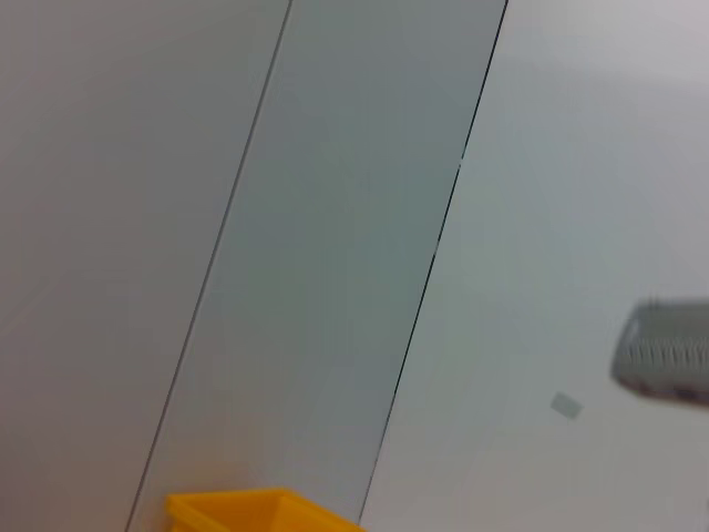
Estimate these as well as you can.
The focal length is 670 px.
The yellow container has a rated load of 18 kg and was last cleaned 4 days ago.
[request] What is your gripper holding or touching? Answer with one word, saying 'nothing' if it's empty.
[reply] Nothing
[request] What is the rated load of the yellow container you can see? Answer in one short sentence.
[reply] The yellow container's rated load is 18 kg.
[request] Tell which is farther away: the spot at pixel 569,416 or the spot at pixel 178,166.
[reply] the spot at pixel 569,416
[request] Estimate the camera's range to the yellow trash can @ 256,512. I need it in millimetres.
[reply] ~568mm
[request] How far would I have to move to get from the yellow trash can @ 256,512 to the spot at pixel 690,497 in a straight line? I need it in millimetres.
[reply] ~427mm
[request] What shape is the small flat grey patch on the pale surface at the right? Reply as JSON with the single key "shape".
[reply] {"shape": "rectangle"}
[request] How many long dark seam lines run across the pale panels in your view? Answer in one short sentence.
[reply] There are two long dark seam lines.
